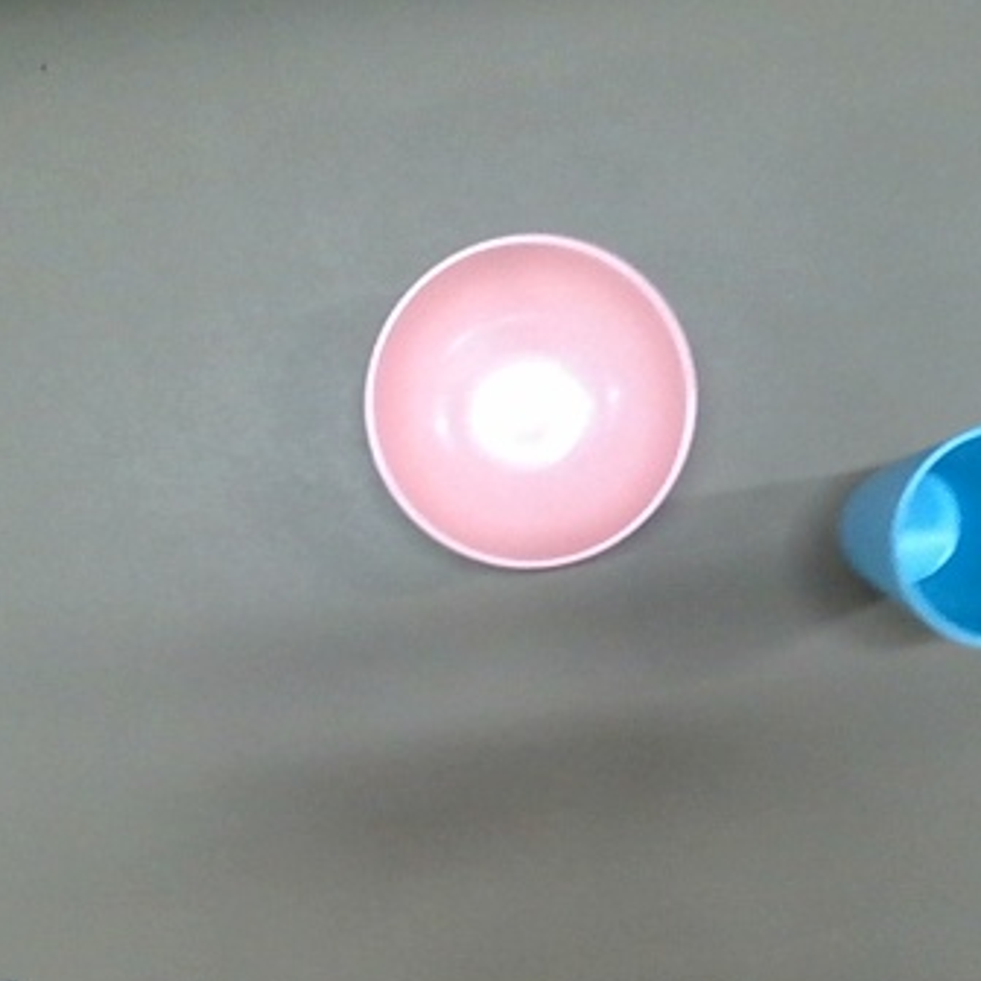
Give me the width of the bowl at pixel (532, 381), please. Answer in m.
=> About 0.138 m across.
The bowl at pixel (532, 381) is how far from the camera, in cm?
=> 50.6 cm from the camera.
